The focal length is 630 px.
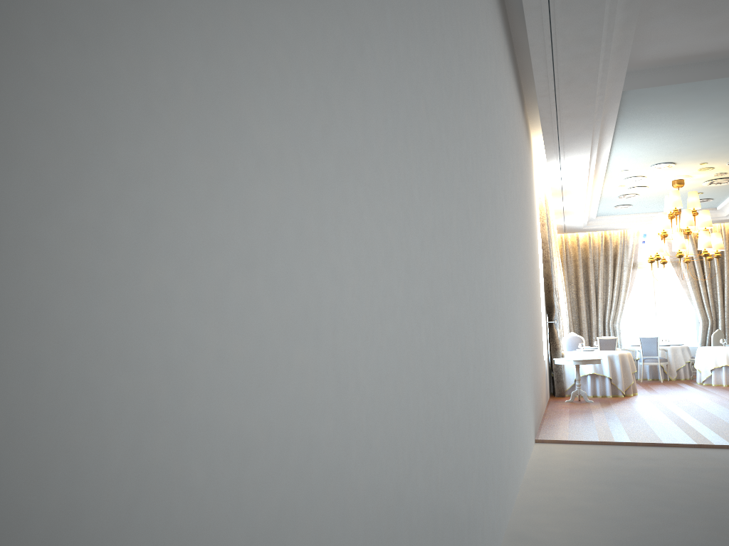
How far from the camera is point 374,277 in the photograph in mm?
1615

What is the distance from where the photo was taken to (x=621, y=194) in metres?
14.3

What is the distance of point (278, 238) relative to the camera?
42.9 inches

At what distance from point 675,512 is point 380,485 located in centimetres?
375

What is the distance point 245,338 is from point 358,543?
26.9 inches

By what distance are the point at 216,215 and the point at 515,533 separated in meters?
3.78

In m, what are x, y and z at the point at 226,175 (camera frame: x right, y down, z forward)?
(-0.20, -0.14, 0.93)

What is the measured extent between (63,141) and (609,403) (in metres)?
11.4

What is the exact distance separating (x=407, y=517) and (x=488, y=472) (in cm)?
177

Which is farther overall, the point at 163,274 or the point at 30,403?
the point at 163,274

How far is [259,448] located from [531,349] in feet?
22.8

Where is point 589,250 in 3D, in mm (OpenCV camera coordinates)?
(6399, -637, 17929)

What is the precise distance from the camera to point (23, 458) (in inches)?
22.3

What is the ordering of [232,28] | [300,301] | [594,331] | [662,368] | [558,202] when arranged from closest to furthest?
[232,28] < [300,301] < [558,202] < [662,368] < [594,331]

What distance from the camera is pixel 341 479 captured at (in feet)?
4.33

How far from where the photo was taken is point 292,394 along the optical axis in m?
1.11

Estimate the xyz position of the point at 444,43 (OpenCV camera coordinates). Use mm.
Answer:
(357, -1026, 2812)

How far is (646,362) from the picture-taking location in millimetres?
15135

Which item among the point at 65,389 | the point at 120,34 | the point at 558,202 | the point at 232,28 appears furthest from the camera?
the point at 558,202

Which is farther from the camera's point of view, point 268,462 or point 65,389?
point 268,462

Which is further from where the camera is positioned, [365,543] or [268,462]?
[365,543]

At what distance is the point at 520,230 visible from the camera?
686 cm

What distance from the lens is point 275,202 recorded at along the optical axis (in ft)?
3.57
